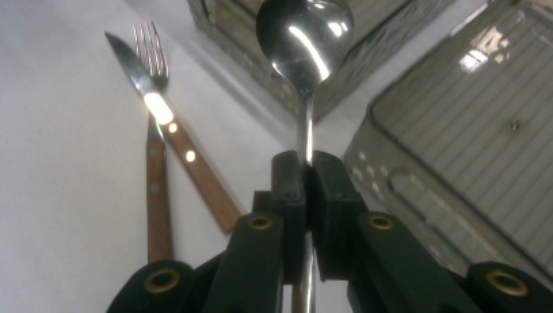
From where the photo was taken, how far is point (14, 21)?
0.267 meters

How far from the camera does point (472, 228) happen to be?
148 millimetres

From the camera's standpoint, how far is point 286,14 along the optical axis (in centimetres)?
8.8

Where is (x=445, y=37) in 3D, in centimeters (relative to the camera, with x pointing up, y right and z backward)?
(9.9, 13.9, -24.1)

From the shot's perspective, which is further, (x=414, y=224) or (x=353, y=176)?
(x=353, y=176)

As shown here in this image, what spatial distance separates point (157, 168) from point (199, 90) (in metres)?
0.076

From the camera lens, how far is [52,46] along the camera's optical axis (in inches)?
10.16

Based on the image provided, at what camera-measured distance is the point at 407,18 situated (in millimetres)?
199

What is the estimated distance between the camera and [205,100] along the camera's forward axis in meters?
0.242

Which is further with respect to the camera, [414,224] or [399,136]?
[399,136]

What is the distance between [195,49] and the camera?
0.260m

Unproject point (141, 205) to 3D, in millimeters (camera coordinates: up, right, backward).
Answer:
(-35, -97, -211)

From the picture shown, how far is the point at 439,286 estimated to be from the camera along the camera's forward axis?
4.9 cm

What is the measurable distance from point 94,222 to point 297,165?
183 mm

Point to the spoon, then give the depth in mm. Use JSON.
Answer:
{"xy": [304, 33], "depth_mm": 88}

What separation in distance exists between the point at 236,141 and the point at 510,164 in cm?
21.3

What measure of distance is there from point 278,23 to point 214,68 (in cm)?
17.8

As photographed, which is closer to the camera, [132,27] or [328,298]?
[328,298]
